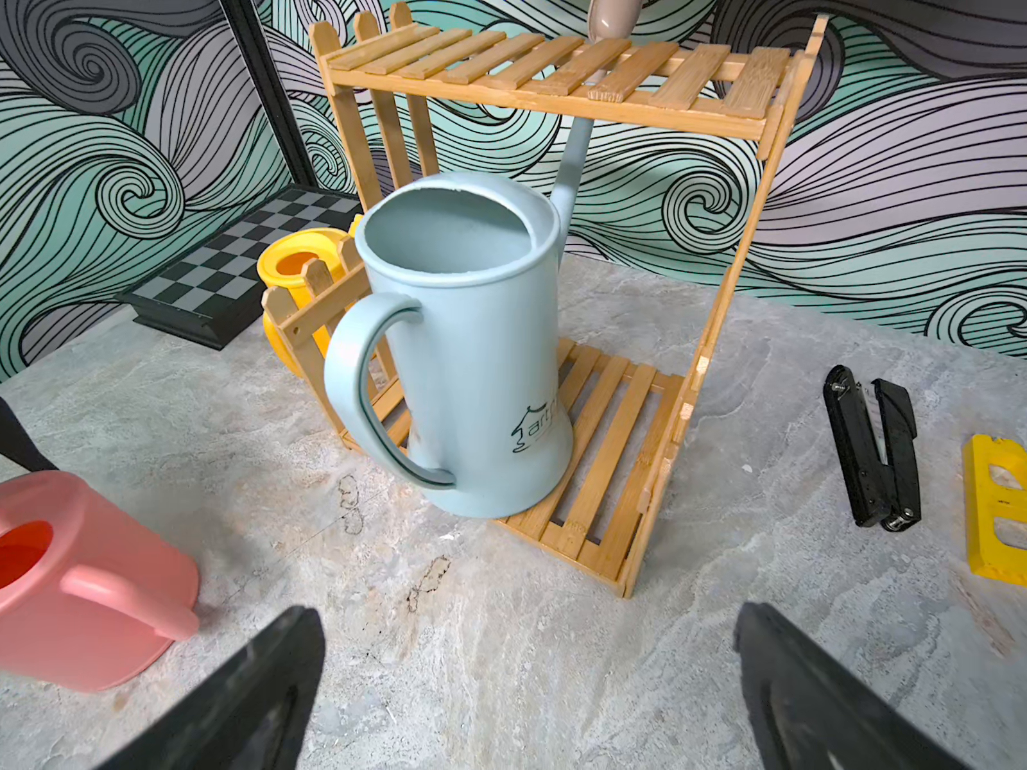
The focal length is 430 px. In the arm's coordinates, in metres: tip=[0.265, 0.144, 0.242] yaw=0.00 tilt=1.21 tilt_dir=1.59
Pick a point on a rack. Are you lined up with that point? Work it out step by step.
Rack: at (421, 62)
Where the gripper would land if lowered vertically: (540, 746)
Error right in the image ≈ -0.066 m
Error up in the image ≈ 0.298 m
Image right, in the arm's axes = (cos(yaw), sin(yaw)) = (cos(0.00), sin(0.00)) = (1.000, 0.000)
Image up, in the arm's axes = (-sin(yaw), cos(yaw)) = (0.000, 1.000)
Move = error right * image right + error up * image up = -0.066 * (1.000, 0.000) + 0.298 * (0.000, 1.000) = (-0.066, 0.298) m
Target = tip + move = (0.265, 0.144) + (-0.066, 0.298) = (0.199, 0.442) m
Distance to move = sqrt((-0.066)^2 + 0.298^2) = 0.305 m
Lined up (within 0.02 m)? 0.305 >= 0.02, so no
